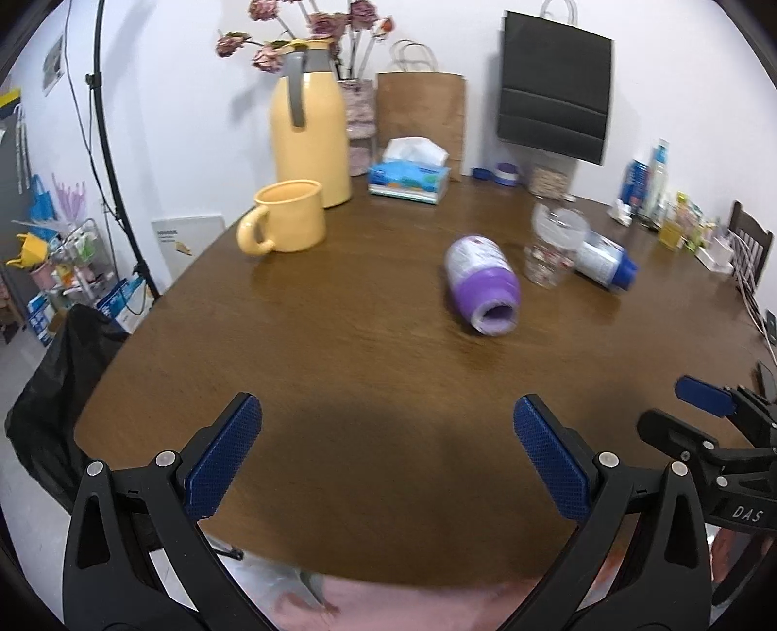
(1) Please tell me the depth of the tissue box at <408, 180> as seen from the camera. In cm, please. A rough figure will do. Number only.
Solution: 51
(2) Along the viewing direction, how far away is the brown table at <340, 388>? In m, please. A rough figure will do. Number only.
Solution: 0.23
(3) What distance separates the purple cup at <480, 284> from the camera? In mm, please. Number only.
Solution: 251
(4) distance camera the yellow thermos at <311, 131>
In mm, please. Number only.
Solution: 405
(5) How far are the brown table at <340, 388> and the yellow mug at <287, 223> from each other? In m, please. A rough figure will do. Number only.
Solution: 0.24
